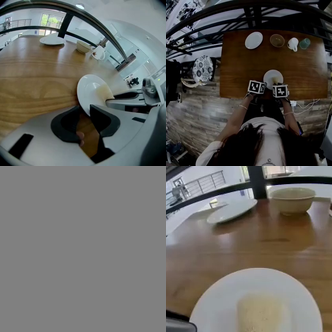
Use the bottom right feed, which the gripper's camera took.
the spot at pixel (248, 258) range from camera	20.8 centimetres
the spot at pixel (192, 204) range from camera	65.4 centimetres
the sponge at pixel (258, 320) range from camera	9.2 centimetres
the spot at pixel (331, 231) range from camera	21.6 centimetres
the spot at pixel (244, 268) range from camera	19.0 centimetres
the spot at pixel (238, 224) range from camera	33.0 centimetres
